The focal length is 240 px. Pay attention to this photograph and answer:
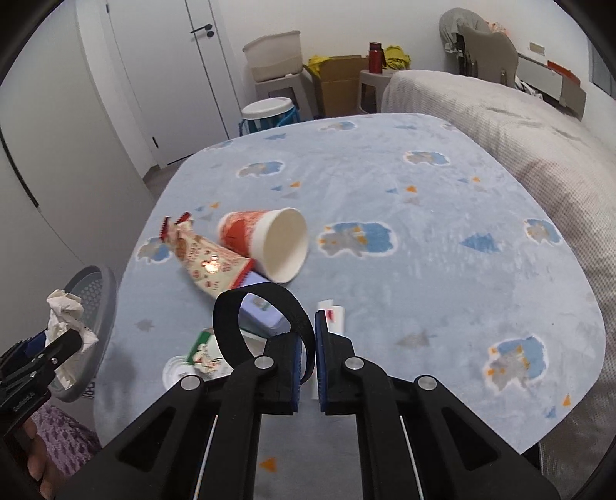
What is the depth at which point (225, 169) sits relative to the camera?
42.3 cm

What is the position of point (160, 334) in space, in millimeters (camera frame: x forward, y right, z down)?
(218, -166, 86)

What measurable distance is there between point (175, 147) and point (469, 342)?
2146 millimetres

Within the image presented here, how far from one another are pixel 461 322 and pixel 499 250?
117 mm

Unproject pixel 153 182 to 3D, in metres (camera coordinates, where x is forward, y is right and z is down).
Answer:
(1.567, -1.279, -0.618)

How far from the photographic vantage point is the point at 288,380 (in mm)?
68

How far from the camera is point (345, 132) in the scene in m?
0.448

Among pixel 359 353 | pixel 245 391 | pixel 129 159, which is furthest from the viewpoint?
pixel 129 159

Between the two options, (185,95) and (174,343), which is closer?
(174,343)

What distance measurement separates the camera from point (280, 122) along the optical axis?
97.3 centimetres

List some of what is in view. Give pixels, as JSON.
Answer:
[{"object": "grey-beige cover", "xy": [520, 127]}]

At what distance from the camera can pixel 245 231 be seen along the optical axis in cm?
20.7

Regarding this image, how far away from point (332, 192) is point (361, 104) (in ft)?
3.756

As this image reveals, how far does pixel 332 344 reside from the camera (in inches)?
3.40

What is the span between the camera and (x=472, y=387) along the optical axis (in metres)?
0.140

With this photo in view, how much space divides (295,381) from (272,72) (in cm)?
153.2

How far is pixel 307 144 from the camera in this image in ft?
1.414

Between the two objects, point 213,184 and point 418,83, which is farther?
point 418,83
